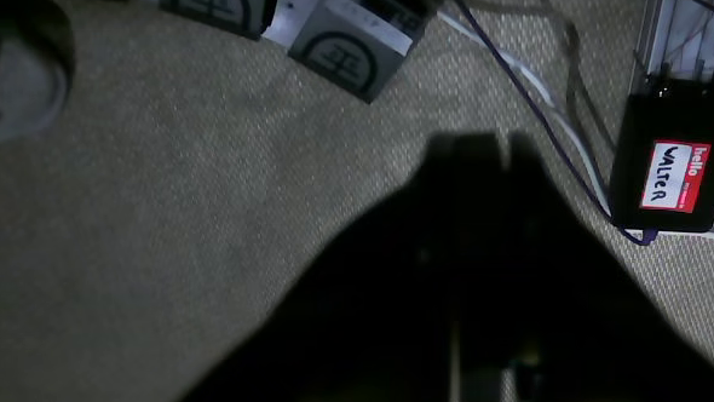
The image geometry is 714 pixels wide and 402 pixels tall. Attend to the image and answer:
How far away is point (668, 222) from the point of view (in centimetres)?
59.2

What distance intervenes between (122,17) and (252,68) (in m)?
0.127

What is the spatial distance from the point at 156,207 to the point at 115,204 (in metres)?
0.046

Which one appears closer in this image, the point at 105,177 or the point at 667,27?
the point at 667,27

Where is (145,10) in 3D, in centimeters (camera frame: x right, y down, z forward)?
(-19.3, -18.0, 65.5)

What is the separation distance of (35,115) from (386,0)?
1.217 ft

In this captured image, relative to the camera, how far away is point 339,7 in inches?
23.47

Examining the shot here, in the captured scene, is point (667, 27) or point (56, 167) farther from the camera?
point (56, 167)

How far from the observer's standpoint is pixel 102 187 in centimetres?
78.1

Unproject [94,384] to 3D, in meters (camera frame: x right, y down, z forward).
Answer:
(-0.347, 0.248, 0.976)

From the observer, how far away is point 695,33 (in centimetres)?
50.5

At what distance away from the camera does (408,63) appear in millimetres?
631

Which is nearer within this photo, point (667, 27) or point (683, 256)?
point (667, 27)

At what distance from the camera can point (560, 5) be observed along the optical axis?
570 mm

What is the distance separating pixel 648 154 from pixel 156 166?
0.509 metres

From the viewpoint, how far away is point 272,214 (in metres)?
0.758

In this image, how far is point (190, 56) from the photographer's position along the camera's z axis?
673 mm

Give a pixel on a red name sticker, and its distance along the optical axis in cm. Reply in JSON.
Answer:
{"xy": [675, 177], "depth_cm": 56.7}
